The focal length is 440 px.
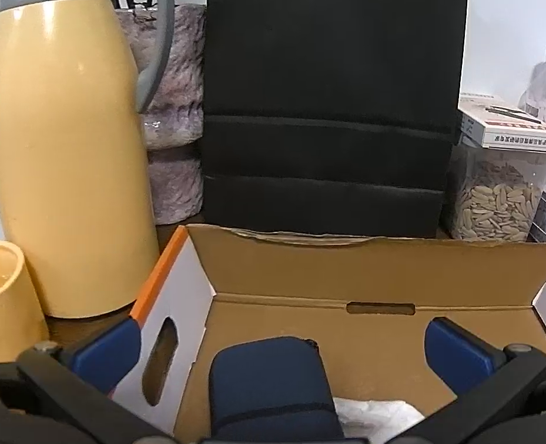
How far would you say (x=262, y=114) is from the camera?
1.409ft

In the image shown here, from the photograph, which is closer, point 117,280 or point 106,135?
point 106,135

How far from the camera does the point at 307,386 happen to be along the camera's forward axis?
24.0 centimetres

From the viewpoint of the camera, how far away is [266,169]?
451mm

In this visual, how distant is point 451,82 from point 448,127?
0.150 feet

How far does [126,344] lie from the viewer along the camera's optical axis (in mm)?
127

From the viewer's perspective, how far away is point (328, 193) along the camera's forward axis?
45.2cm

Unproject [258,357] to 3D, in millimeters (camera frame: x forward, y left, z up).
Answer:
(265, 9, -85)

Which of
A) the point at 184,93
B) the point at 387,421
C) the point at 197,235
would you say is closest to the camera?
the point at 387,421

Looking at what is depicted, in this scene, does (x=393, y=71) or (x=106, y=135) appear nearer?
(x=106, y=135)

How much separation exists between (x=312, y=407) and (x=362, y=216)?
26.6 centimetres

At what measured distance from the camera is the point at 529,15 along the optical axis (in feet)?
1.440

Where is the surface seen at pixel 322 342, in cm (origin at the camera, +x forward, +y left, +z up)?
(32.3, -3.7, -9.2)

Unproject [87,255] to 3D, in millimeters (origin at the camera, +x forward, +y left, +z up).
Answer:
(317, 144, -26)

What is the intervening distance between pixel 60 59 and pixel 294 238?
219 mm

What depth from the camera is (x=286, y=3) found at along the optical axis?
0.379 m

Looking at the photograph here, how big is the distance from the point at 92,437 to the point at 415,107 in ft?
1.335

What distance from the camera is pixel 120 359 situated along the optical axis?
0.123 metres

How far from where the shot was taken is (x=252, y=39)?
0.396m

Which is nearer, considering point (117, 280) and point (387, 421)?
point (387, 421)

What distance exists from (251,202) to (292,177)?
0.171 feet

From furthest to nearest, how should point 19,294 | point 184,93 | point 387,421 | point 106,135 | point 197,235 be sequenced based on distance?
point 184,93 > point 197,235 > point 106,135 > point 19,294 > point 387,421

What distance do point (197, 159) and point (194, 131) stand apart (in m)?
0.045
